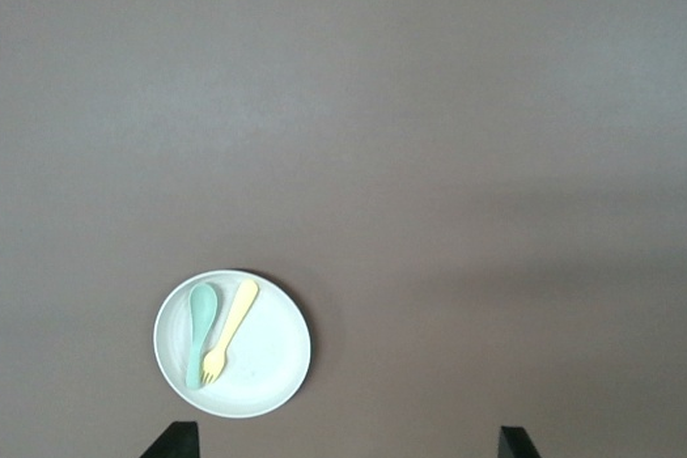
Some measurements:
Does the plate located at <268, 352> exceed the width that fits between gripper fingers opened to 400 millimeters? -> Nope.
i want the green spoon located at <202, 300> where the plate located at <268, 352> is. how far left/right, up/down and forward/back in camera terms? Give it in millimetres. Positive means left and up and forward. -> [-78, -70, 27]
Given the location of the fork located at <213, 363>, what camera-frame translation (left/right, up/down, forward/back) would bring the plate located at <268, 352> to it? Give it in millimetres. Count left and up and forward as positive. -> [70, -13, -6]
